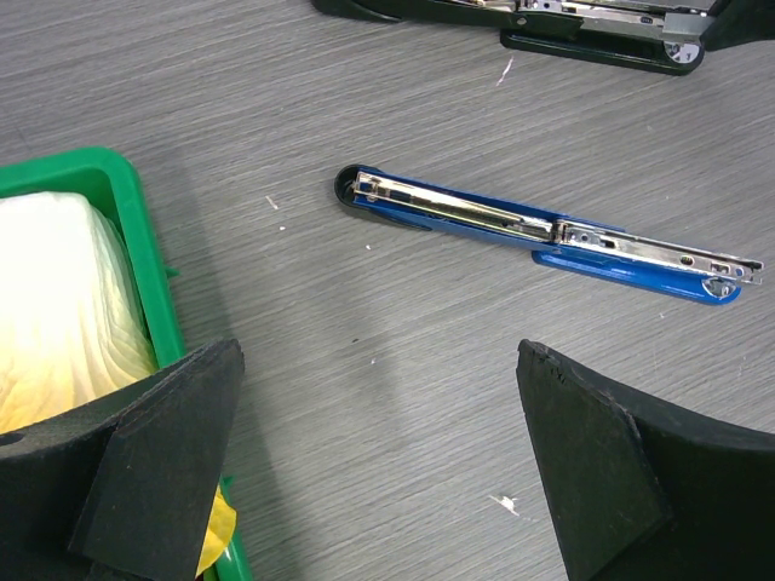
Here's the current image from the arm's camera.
Q: remaining fingertip advance to the stapler at pixel (x=636, y=35)? No need to be exact.
A: 258 mm
Q: On which side, left or right, of the fingers is the stapler at pixel (x=636, y=35)?
A: right
